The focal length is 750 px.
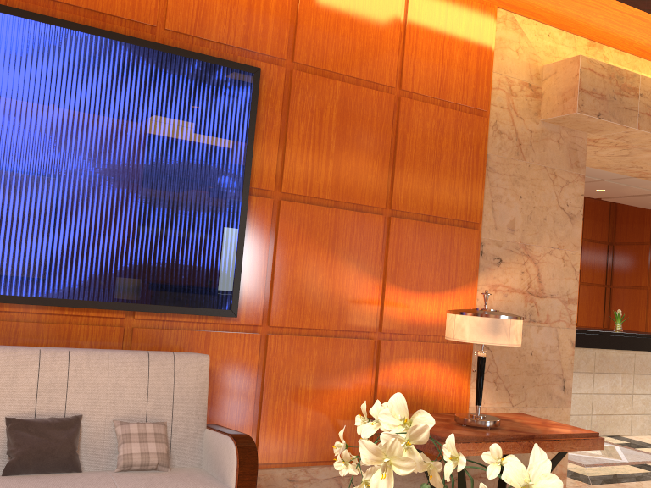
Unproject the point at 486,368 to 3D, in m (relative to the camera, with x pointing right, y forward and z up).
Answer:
(1.15, 5.32, -0.89)

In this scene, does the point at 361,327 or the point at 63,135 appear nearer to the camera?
the point at 63,135

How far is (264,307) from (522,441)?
1667 mm

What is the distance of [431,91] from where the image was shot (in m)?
5.05

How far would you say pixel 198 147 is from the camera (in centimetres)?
418

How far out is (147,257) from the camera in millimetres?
4037

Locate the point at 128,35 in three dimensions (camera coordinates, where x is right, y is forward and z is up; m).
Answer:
(-1.06, 4.05, 1.13)

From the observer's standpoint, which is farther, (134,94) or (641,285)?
(641,285)

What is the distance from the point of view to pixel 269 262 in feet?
14.7

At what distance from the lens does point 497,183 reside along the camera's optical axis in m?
5.39

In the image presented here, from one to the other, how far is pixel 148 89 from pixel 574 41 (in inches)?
136

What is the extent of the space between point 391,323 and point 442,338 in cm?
46

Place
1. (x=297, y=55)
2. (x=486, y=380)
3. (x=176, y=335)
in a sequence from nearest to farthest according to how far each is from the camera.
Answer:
1. (x=176, y=335)
2. (x=297, y=55)
3. (x=486, y=380)

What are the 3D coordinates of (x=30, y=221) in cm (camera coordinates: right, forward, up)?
(-146, 375, 11)

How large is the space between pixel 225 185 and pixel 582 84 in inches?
108

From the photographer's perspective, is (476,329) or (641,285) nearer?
(476,329)

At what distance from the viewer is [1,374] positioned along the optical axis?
3468mm

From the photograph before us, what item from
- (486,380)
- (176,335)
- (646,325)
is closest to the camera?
(176,335)

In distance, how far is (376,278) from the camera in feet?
15.8

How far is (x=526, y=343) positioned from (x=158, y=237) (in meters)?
2.89

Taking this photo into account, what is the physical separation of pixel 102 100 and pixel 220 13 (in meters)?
0.89

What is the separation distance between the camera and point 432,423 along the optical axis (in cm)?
161

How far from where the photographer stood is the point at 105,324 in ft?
13.1
